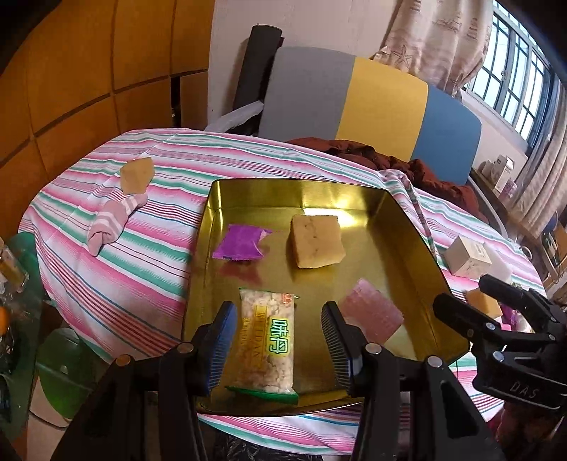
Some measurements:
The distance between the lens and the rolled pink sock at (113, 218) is 23.7 cm.
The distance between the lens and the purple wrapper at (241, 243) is 23.2 cm.
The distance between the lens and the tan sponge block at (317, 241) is 24.9 cm.
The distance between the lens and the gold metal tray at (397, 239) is 28.8 cm.
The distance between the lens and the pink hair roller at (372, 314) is 18.2 cm.
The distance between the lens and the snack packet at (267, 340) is 16.8 cm.
